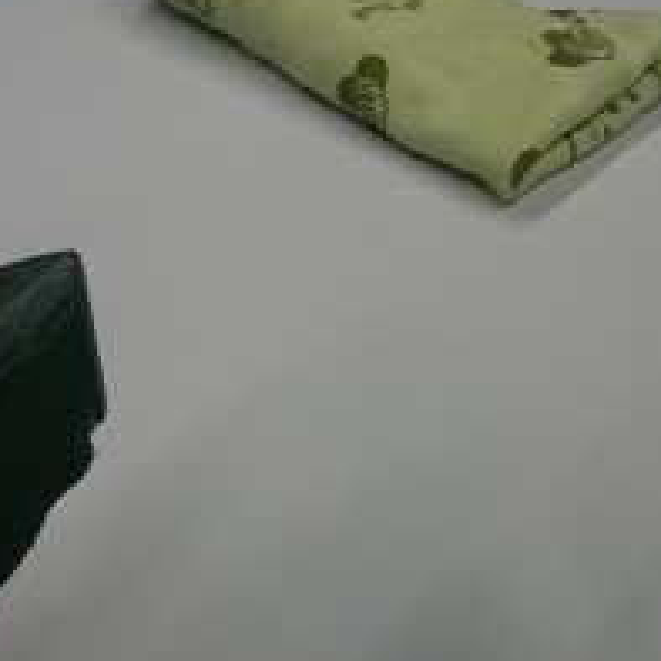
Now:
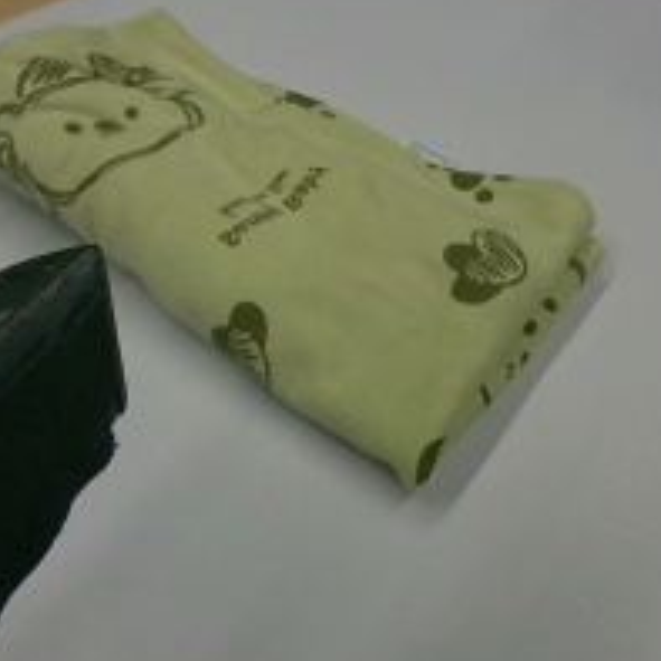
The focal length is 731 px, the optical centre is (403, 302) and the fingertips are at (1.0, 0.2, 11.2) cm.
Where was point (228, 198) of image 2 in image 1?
out of view
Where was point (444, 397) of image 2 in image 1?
[538, 122]
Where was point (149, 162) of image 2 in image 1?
out of view
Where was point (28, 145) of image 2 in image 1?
out of view
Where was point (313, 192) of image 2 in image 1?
[430, 0]
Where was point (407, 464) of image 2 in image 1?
[503, 170]
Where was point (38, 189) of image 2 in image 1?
out of view
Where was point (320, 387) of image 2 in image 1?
[429, 118]
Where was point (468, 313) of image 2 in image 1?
[561, 72]
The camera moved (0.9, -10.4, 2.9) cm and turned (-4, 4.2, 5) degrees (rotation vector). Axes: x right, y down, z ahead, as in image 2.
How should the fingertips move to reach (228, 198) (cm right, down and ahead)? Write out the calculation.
Match in image 1: out of view, so can't triangulate
Estimated depth: about 24.6 cm
Right of the camera = (x - centre x) * depth / focal length = (228 - 403) * 24.6 / 731 = -5.9 cm
Down from the camera = (y - centre y) * depth / focal length = (198 - 302) * 24.6 / 731 = -3.5 cm
Offset = (right, down, depth) - fingertips = (-5.9, -3.5, 24.6) - (1.0, 0.2, 11.2) = (-6.9, -3.7, 13.4) cm
Would closing now pinch that exact spot? no
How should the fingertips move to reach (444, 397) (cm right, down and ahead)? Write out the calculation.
Match in image 1: (538, 122)
Lens distortion: small
Corrected for the turn = (538, 122) rotated by (4, -4.2, -5) degrees = (467, 60)
Disparity in y = 60 - 397 = -337 px
Pixels from centre = 60 - 302 = -242 px
Depth = (focal length * move down - pixels from centre * move ahead) / disparity = (731 * (-10.4) - (-242) * 2.9) / (-337) = (-7602.4 - (-701.8)) / (-337) = -6900.6 / (-337) = 20.5 cm
Right of the camera = (x - centre x) * depth / focal length = (444 - 403) * 20.5 / 731 = 1.1 cm
Down from the camera = (y - centre y) * depth / focal length = (397 - 302) * 20.5 / 731 = 2.7 cm
Offset = (right, down, depth) - fingertips = (1.1, 2.7, 20.5) - (1.0, 0.2, 11.2) = (0.1, 2.5, 9.3) cm
Would closing now pinch that exact spot? no
